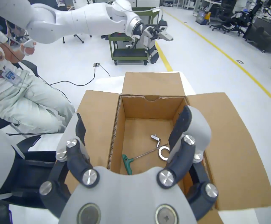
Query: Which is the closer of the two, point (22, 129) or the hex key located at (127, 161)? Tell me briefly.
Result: The hex key located at (127, 161) is the nearer one.
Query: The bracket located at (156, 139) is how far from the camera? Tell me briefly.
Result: Roughly 39.6 centimeters.
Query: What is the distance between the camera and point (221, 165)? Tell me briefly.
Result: I'd say 20.1 centimeters.
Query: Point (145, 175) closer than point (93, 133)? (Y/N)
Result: Y
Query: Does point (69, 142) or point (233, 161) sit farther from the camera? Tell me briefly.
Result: Point (233, 161) is more distant.
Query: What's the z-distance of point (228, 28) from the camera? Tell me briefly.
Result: Point (228, 28) sits about 282.9 centimeters away.
